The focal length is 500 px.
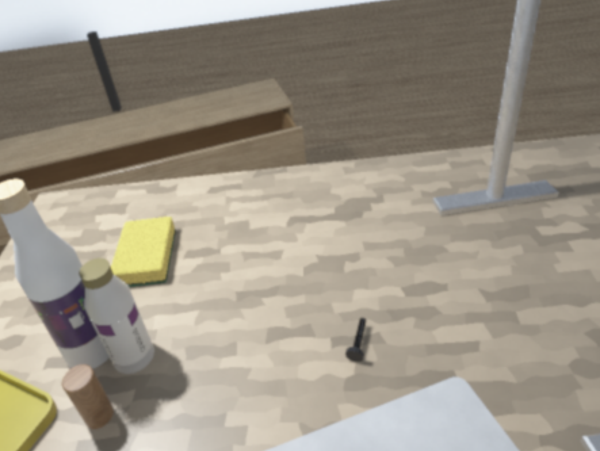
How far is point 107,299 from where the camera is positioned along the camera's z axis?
47.8cm

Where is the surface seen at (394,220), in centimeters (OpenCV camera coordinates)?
(13.0, -0.9, 70.3)

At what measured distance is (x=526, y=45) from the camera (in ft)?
1.844

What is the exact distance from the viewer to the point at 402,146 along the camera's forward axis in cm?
249.6

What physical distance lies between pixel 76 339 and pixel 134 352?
6.3 centimetres

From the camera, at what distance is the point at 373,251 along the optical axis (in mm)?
660

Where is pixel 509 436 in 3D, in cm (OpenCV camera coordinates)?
(18.3, 18.4, 47.0)

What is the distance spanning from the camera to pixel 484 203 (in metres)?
0.698

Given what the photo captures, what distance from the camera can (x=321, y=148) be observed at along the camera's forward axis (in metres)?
2.555

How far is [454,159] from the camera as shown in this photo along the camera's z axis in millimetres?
803

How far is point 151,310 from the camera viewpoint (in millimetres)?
610

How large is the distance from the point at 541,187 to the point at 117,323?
0.579m

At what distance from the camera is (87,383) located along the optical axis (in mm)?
459

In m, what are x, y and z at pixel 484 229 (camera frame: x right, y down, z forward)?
(0.239, 0.004, 0.675)
